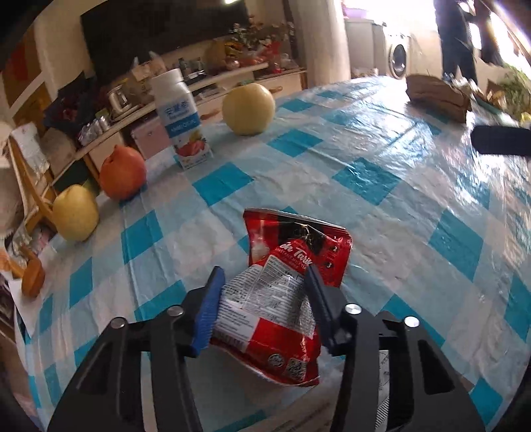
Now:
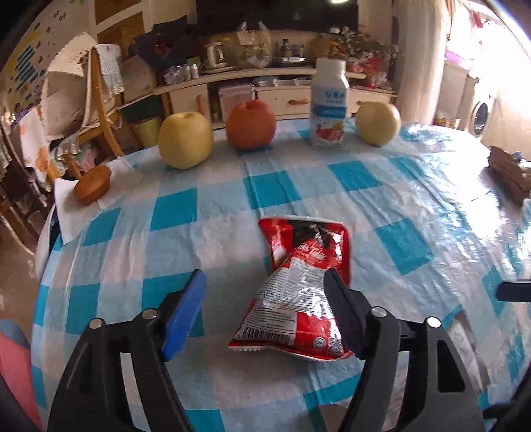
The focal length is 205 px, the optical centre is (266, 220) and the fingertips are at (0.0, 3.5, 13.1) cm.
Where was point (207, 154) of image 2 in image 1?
[96, 219]
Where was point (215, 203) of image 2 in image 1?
[103, 268]
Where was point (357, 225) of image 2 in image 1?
[217, 245]
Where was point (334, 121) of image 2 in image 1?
[189, 134]
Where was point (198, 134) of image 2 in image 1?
[79, 208]
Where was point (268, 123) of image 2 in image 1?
[134, 166]
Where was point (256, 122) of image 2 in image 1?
[123, 171]
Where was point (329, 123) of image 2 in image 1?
[184, 138]
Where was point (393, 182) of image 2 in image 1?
[270, 169]
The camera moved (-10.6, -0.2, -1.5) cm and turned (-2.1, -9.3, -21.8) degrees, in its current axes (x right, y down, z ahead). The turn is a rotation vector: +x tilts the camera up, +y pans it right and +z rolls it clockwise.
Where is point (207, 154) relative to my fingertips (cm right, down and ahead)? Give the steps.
Same point in image 1: (96, 219)
Lens distortion: too large to triangulate
Estimated depth ≈ 26.1 cm
Right of the camera ≈ -8.1 cm
Down from the camera ≈ -8.9 cm
From the fingertips = (right, down, depth) - fingertips = (-8.1, -8.9, 26.1) - (0.0, 3.5, 13.1) = (-8.1, -12.4, 13.0) cm
Between the fingers? no
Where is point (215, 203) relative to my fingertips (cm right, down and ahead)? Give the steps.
Same point in image 1: (103, 268)
Lens distortion: too large to triangulate
Estimated depth ≈ 21.2 cm
Right of the camera = (x - centre x) * depth / focal length = (215 - 266) * 21.2 / 205 = -5.3 cm
Down from the camera = (y - centre y) * depth / focal length = (203 - 220) * 21.2 / 205 = -1.8 cm
From the fingertips = (right, down, depth) - fingertips = (-5.3, -1.8, 21.2) - (0.0, 3.5, 13.1) = (-5.3, -5.3, 8.1) cm
Between the fingers? no
